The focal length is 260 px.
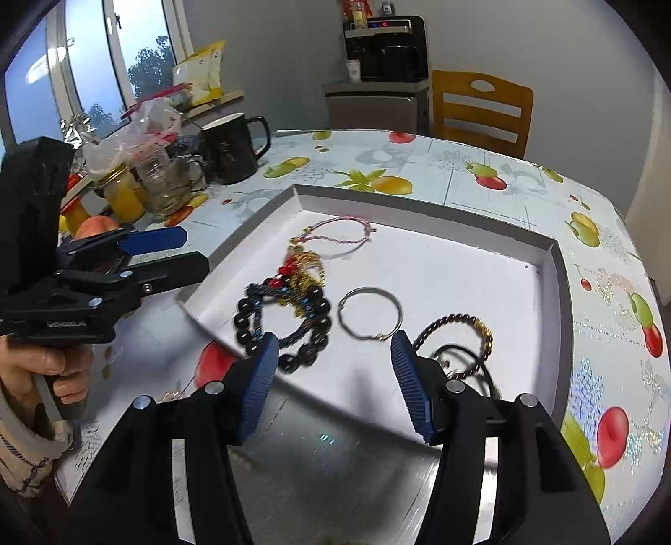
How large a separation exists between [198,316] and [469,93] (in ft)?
3.625

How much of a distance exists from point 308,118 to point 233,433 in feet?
5.275

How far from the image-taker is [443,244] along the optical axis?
0.233 meters

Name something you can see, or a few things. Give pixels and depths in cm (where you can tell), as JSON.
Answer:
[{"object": "pink cord bracelet", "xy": [348, 233]}, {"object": "dark bead bracelet", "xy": [285, 323]}, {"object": "dark beaded bracelet", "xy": [457, 329]}, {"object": "silver bangle", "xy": [371, 312]}, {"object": "grey tray", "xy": [562, 273]}, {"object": "black mug", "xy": [233, 147], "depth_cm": 37.1}]

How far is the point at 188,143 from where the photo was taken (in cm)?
41.1

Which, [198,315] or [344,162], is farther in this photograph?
[344,162]

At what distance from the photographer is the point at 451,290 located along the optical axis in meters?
0.197

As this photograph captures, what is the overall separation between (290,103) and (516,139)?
3.697 feet

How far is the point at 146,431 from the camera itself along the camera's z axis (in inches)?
1.99

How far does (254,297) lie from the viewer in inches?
8.14

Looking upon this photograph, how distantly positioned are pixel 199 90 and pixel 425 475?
46.68 inches

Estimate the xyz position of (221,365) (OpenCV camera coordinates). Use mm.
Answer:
(-89, 72, 184)

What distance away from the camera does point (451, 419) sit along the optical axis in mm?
64

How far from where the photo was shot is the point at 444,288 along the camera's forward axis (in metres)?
0.200

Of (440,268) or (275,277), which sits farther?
(275,277)

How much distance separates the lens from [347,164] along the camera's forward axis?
1.299 feet

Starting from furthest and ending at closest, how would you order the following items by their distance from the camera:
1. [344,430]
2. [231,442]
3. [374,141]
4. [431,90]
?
[431,90]
[374,141]
[344,430]
[231,442]

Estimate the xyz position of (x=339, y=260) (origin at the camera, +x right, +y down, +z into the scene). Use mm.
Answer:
(7, -13, 241)
